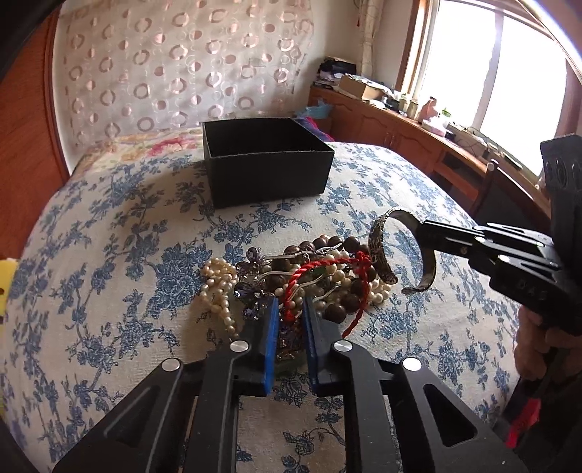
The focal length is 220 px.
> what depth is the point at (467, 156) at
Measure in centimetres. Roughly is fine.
88cm
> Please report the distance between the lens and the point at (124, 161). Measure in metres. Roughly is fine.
0.82m
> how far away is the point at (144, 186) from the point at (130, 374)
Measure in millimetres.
220mm
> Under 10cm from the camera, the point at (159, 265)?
No
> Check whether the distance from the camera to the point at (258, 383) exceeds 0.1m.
No
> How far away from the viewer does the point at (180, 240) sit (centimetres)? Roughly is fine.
18cm
